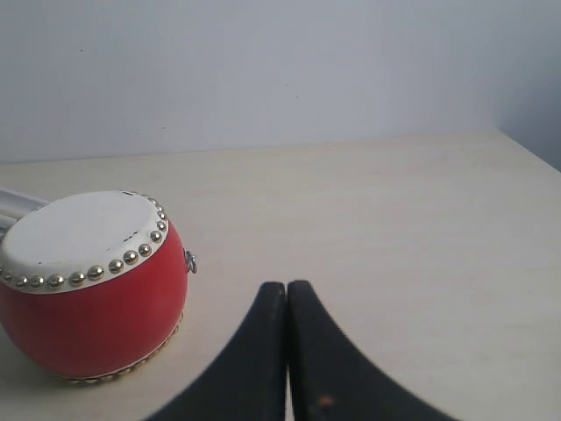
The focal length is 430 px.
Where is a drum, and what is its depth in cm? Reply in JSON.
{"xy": [96, 263], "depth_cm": 28.8}
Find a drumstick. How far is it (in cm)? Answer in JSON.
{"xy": [16, 205], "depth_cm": 54.9}
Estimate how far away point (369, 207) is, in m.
0.534
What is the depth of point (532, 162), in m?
0.630
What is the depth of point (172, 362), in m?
0.344
